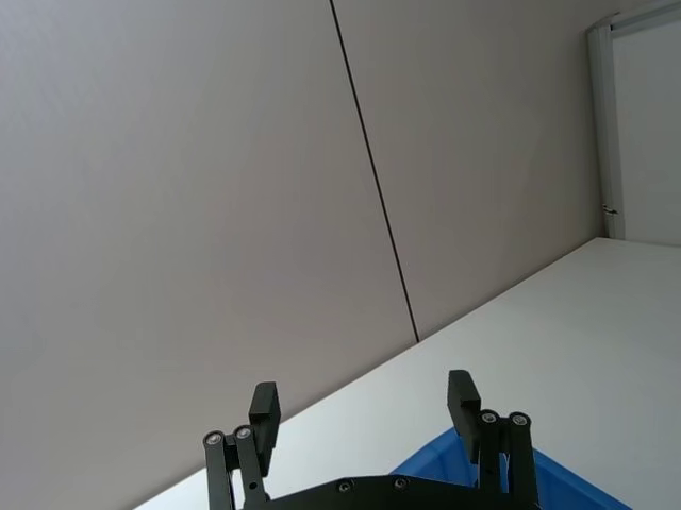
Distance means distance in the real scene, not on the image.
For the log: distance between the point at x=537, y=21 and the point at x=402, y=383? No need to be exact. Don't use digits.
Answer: twenty-two inches
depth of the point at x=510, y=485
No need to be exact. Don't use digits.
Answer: five inches
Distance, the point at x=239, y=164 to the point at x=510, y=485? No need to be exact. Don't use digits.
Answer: sixteen inches
